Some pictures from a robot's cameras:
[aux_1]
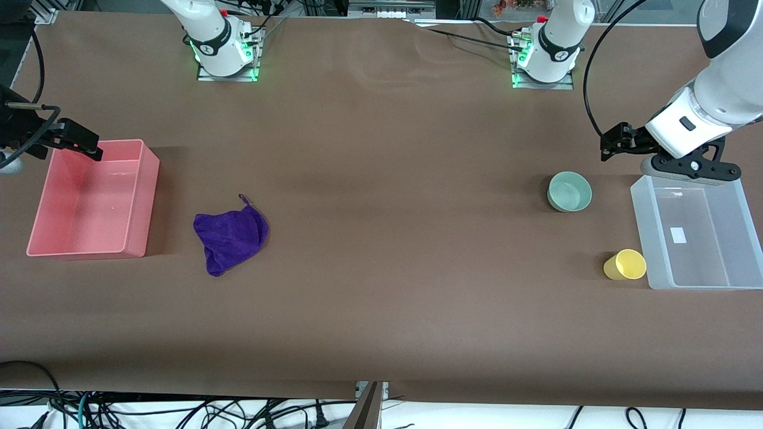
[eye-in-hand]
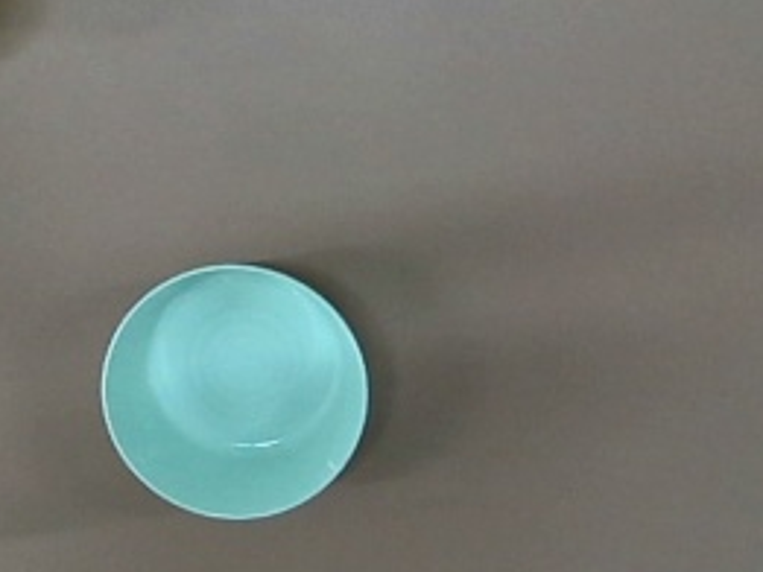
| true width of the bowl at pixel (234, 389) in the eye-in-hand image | 12.4 cm |
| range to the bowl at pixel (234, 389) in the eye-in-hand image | 55.3 cm |
